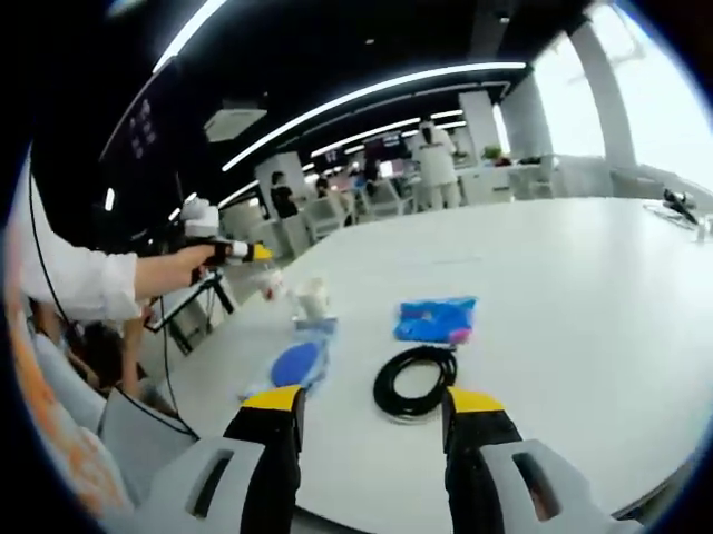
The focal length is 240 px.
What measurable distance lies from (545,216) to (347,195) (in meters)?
2.867

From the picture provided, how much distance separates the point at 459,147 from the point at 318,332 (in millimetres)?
6041

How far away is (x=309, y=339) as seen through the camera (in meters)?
0.417

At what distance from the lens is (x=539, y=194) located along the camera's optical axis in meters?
2.338

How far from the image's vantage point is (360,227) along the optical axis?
122.3 centimetres

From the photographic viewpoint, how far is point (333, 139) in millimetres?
5023

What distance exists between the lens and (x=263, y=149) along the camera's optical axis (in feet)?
14.052

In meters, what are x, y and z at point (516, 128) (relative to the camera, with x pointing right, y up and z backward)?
(3.426, 3.447, -3.840)

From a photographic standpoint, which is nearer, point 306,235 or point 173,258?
point 173,258

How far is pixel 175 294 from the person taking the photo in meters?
0.550

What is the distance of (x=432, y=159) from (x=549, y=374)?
274.6 centimetres

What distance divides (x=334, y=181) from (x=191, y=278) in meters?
3.572

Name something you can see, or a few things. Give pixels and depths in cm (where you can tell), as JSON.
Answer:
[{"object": "blue packet", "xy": [435, 319], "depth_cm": 37.0}, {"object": "cable", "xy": [413, 379]}, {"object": "blue-disc pouch", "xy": [296, 362], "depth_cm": 36.8}]

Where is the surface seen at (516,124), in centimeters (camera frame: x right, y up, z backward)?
(340.4, 352.7, -376.1)

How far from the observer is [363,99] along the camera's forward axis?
4.055m

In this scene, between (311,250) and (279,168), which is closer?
(311,250)

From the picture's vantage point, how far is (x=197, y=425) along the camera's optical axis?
0.269 metres

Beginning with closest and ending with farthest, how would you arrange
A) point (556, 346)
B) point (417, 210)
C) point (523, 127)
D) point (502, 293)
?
point (556, 346)
point (502, 293)
point (417, 210)
point (523, 127)
